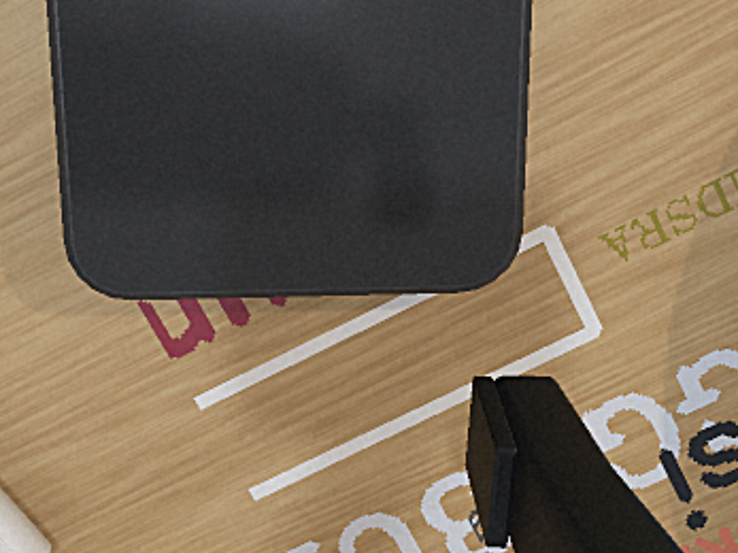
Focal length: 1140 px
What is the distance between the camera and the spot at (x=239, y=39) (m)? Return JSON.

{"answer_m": 0.178}

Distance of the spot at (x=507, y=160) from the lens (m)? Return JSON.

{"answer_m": 0.189}

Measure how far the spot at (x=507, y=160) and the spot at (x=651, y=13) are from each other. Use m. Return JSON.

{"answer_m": 0.034}

